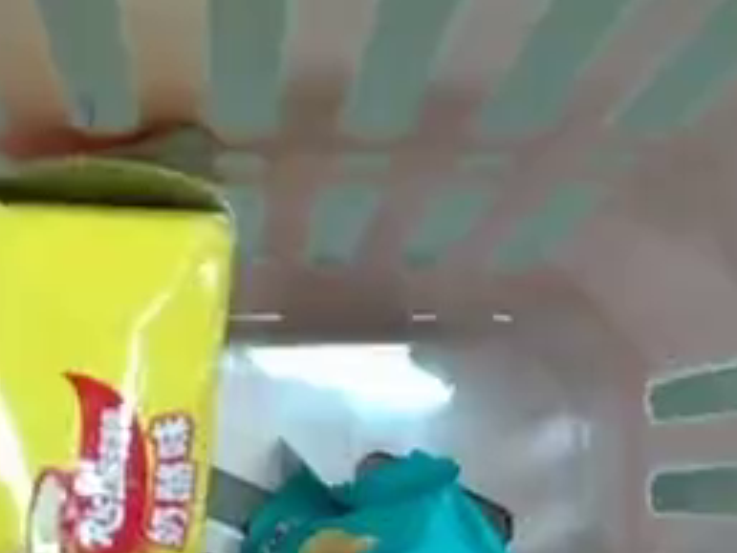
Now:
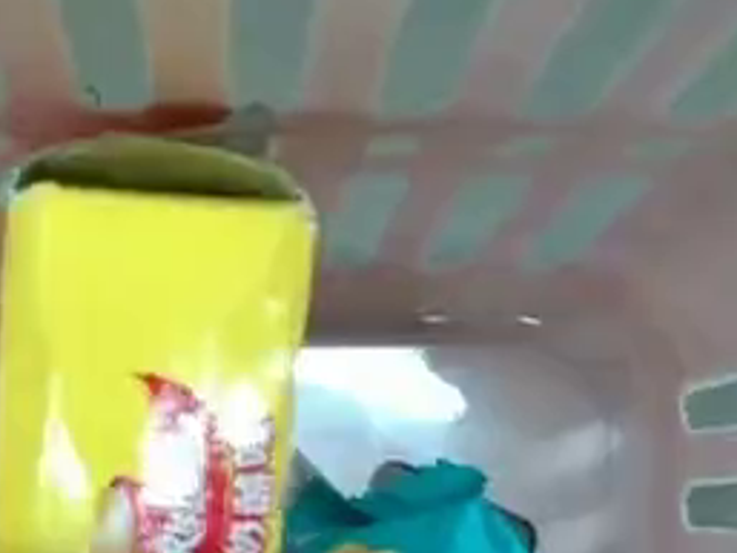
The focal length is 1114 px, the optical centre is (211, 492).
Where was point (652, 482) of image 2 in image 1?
[621, 470]
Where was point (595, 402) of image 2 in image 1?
[567, 395]
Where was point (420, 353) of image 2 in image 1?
[405, 350]
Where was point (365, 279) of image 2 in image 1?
[347, 281]
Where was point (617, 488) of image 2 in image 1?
[589, 475]
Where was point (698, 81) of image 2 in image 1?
[638, 104]
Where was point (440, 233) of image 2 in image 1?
[414, 237]
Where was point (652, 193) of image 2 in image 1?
[608, 201]
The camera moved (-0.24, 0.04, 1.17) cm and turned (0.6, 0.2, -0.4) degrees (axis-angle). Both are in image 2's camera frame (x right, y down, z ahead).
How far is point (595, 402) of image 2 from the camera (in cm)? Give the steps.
Match in image 1: (567, 395)
Lens distortion: small
Corrected for the turn = (567, 395) rotated by (-0.6, -0.2, 0.4) degrees = (563, 409)
Parallax in x = 563 - 595 = -32 px
Pixels from centre = 563 - 211 = 352 px
Depth = (focal length × move right - pixels from centre × move ahead) / parallax = (1114 × (-0.24) - 352 × 1.17) / (-32) = (-267.36 - 411.84) / (-32) = -679.2 / (-32) = 21.2 cm
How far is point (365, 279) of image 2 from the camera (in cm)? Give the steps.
Match in image 1: (347, 281)
Lens distortion: small
Corrected for the turn = (347, 281) rotated by (-0.6, -0.2, 0.4) degrees = (344, 294)
Parallax in x = 344 - 365 = -21 px
Pixels from centre = 344 - 211 = 133 px
Depth = (focal length × move right - pixels from centre × move ahead) / parallax = (1114 × (-0.24) - 133 × 1.17) / (-21) = (-267.36 - 155.61) / (-21) = -422.97 / (-21) = 20.1 cm
